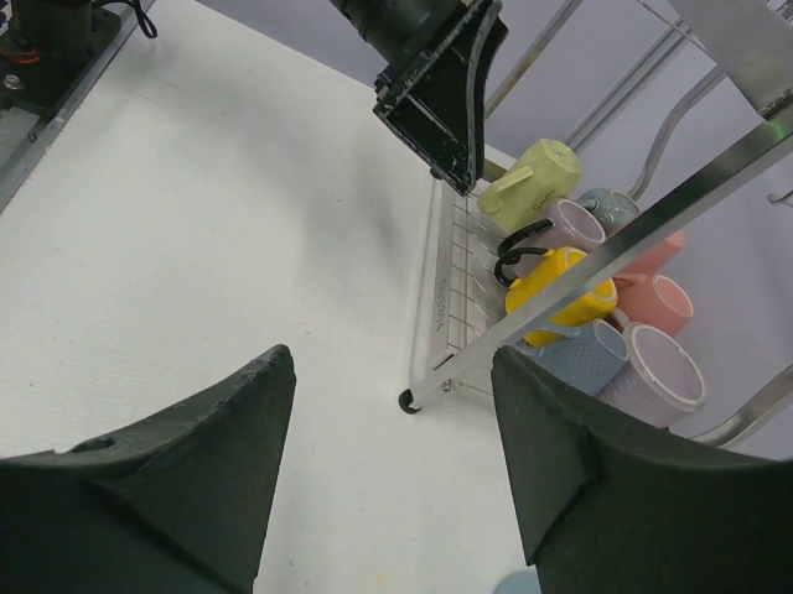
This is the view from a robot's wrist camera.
State the distance between the gripper fingertips and the light blue cup at column 590, row 353. Tell me briefly.

It's 32.7 centimetres.

